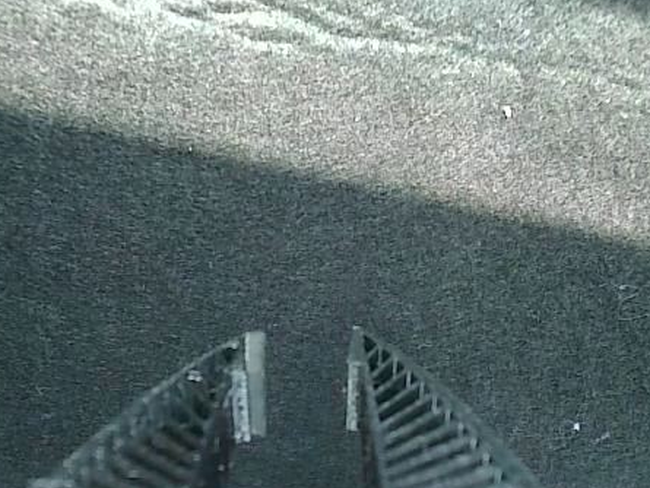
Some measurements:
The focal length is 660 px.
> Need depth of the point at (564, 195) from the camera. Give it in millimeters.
209 millimeters
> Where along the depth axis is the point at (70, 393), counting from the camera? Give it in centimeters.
22.6 centimeters
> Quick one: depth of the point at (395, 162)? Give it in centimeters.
20.2 centimeters
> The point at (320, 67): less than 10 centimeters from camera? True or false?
false
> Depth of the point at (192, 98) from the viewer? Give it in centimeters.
19.3 centimeters
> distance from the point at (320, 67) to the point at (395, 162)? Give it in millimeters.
36 millimeters
